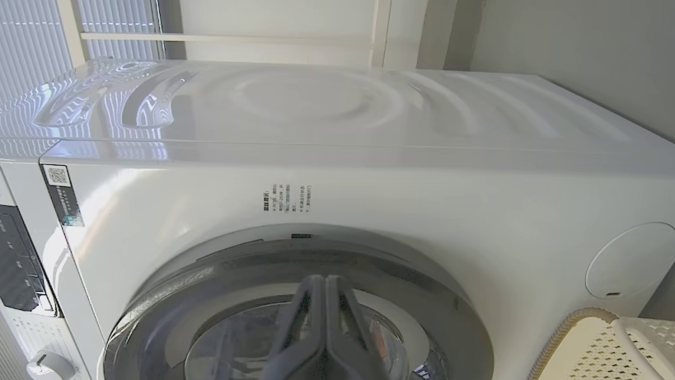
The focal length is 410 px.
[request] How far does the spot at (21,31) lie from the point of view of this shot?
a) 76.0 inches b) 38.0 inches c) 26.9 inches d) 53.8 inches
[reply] b)
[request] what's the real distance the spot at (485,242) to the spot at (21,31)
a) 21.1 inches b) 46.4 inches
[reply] b)
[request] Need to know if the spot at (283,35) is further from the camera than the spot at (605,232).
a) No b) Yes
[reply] b)
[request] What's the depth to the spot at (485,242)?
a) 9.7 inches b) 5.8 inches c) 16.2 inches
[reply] c)
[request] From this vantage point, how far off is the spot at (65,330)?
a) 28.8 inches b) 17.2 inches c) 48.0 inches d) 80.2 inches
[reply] b)
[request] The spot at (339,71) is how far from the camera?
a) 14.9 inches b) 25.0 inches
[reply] b)
